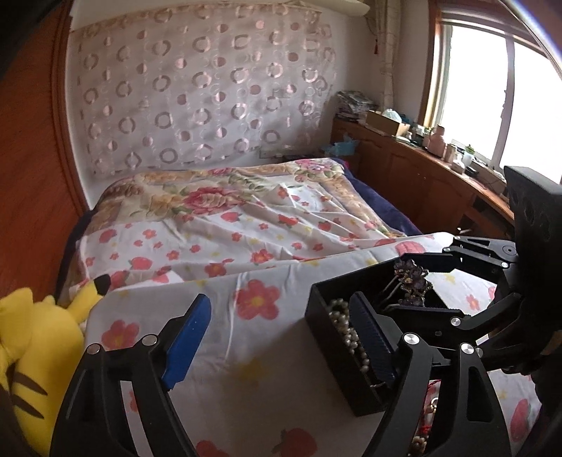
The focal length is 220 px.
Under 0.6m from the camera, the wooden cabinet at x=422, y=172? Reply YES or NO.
NO
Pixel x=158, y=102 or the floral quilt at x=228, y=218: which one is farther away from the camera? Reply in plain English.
Pixel x=158, y=102 is farther.
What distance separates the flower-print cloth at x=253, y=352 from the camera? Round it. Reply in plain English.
About 0.2m from the camera.
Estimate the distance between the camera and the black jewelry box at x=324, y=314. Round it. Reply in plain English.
Estimated at 0.2m.
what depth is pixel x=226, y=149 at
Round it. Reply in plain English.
Its depth is about 1.7m.
